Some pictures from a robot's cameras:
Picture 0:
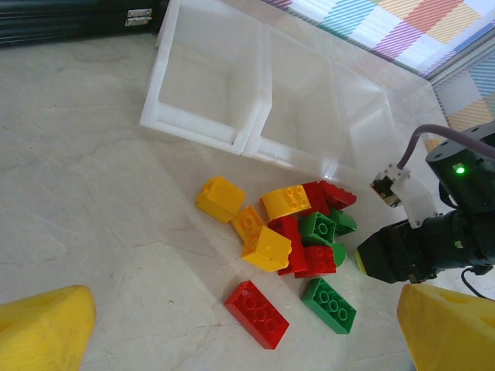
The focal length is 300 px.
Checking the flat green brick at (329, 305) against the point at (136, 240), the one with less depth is the point at (136, 240).
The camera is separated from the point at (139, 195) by 31.3 cm.
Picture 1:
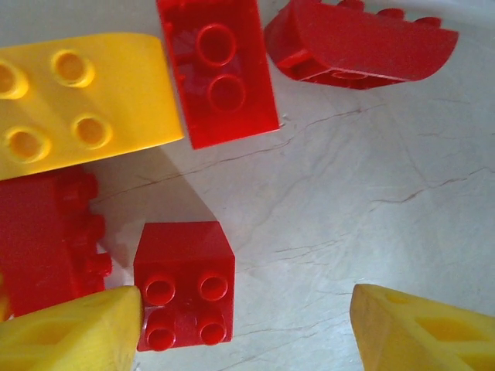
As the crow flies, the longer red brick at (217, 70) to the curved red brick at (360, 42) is 4.8 cm.
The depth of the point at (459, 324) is 6.8 cm.
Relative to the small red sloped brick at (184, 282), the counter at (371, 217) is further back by 5.6 cm.
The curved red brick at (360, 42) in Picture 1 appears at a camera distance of 9.9 cm.
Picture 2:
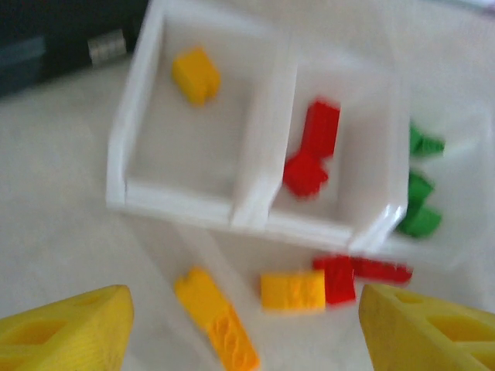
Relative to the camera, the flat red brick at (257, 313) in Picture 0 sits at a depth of 30.5 cm.
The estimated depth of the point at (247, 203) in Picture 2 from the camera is 25.3 cm.
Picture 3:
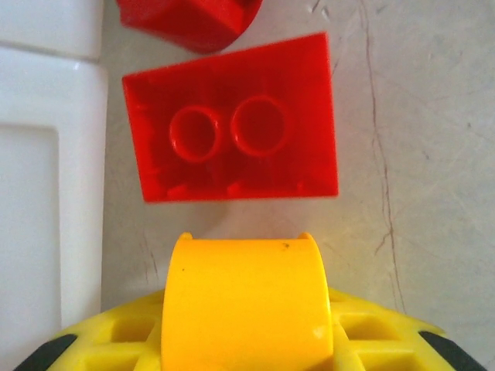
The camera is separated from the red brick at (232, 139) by 6.9 cm.
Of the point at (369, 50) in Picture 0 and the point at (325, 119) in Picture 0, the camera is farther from the point at (369, 50) in Picture 0.
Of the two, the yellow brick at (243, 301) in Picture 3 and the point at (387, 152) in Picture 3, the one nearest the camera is the yellow brick at (243, 301) in Picture 3.
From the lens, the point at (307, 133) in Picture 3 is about 6.2 cm away.
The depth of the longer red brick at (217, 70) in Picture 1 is 10.1 cm.
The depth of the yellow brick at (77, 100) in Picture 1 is 7.7 cm.
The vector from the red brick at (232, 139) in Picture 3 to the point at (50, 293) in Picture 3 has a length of 6.1 cm.
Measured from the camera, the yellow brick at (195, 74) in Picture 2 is 28.6 cm away.
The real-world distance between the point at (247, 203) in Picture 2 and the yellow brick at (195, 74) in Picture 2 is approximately 13.4 cm.
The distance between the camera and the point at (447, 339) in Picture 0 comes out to 7.3 cm.
